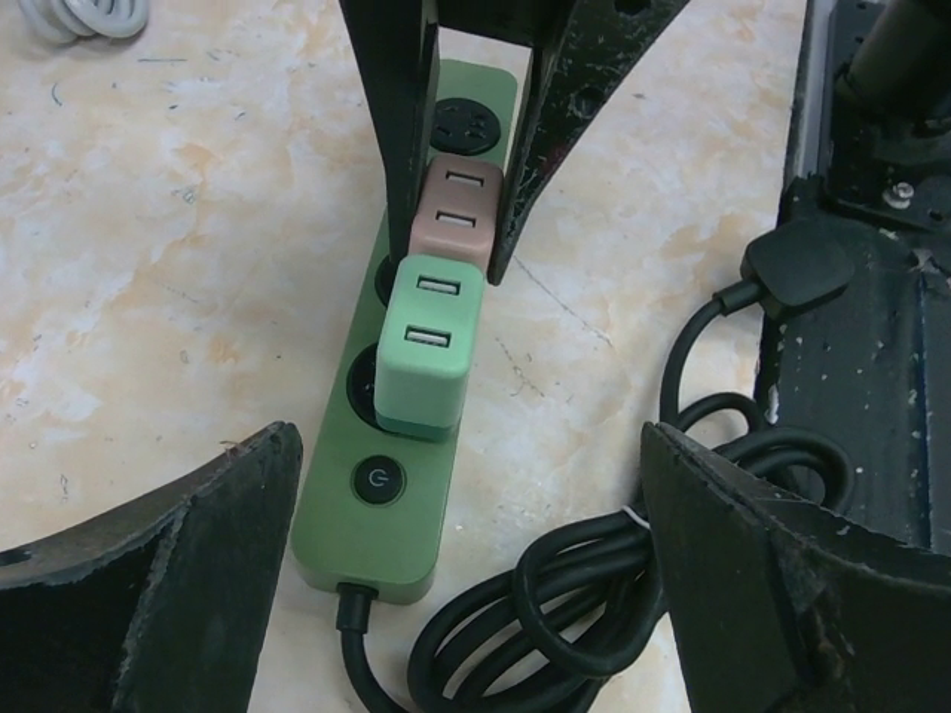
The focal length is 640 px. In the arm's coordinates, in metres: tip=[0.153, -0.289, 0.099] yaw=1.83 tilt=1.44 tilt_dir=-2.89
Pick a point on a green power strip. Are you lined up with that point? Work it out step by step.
Green power strip: at (367, 526)
Where the gripper would land if lowered vertically: (458, 549)
Error right in the picture ~ -0.028 m
Error up in the picture ~ -0.002 m
Picture right, in the arm's axes = (cos(yaw), sin(yaw)) = (cos(1.83), sin(1.83)) = (-0.256, 0.967)
Picture up, in the arm's axes = (-sin(yaw), cos(yaw)) = (-0.967, -0.256)
Move = error right * picture right + error up * picture up = -0.028 * (-0.256, 0.967) + (-0.002) * (-0.967, -0.256) = (0.009, -0.027) m
Target = tip + move = (0.153, -0.289) + (0.009, -0.027) = (0.162, -0.316) m
Distance to move = sqrt(0.009**2 + (-0.027)**2) = 0.028 m
Lined up (within 0.02 m)? 0.028 >= 0.02, so no
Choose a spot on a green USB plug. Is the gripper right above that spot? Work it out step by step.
Green USB plug: at (437, 293)
Where the gripper would land if lowered vertically: (458, 549)
Error right in the picture ~ -0.008 m
Error up in the picture ~ 0.051 m
Picture right, in the arm's axes = (cos(yaw), sin(yaw)) = (cos(1.83), sin(1.83)) = (-0.256, 0.967)
Picture up, in the arm's axes = (-sin(yaw), cos(yaw)) = (-0.967, -0.256)
Move = error right * picture right + error up * picture up = -0.008 * (-0.256, 0.967) + 0.051 * (-0.967, -0.256) = (-0.047, -0.021) m
Target = tip + move = (0.153, -0.289) + (-0.047, -0.021) = (0.106, -0.310) m
Distance to move = sqrt((-0.047)**2 + (-0.021)**2) = 0.051 m
Lined up (within 0.02 m)? 0.051 >= 0.02, so no
